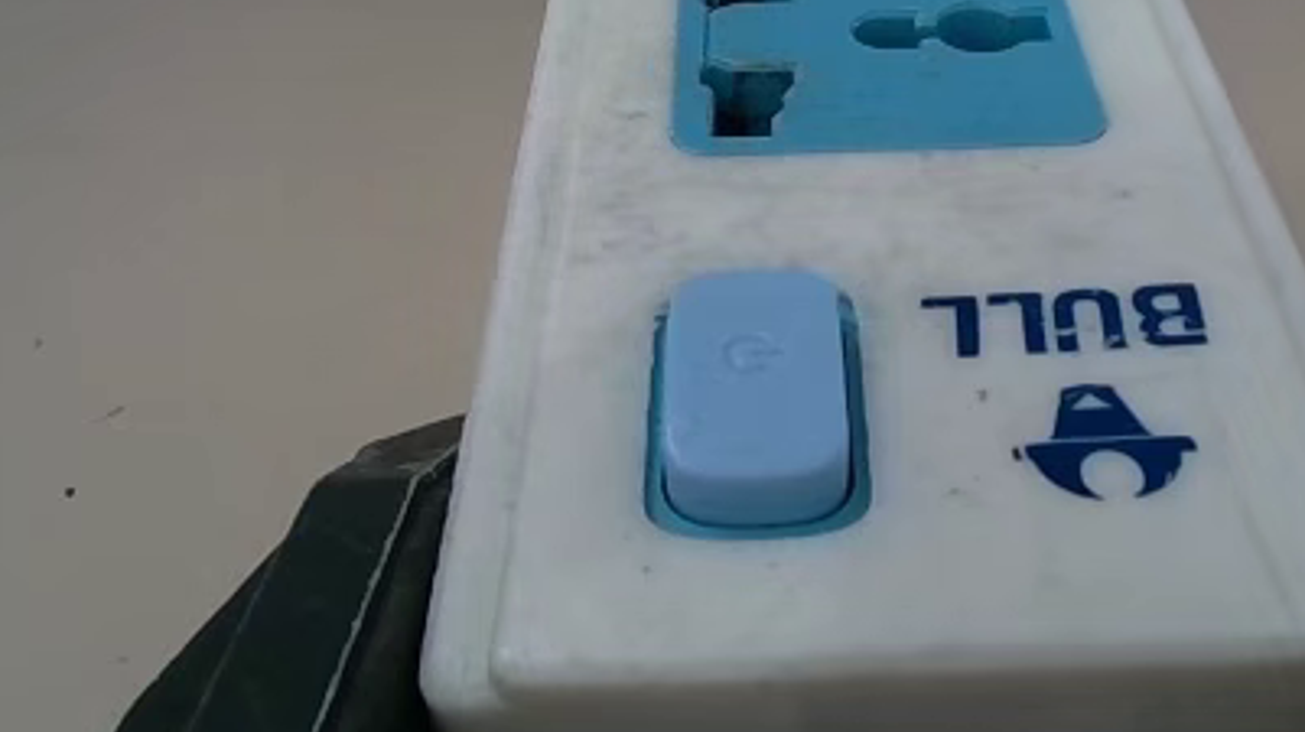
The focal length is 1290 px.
If this photo were cut into a left photo and a right photo, which one, right or left, would the power strip mostly be missing from?
Left.
A puck slides from the power strip horizontally toward the left border of the image. Will it go over the image's central vertical line?
Yes.
For a product photo, which of the blue switch or the power strip would need the bigger light tent?
The power strip.
If the blue switch and the power strip were moved into a crowded drawer, which would need the smaller clear patch, the blue switch or the power strip?
The blue switch.
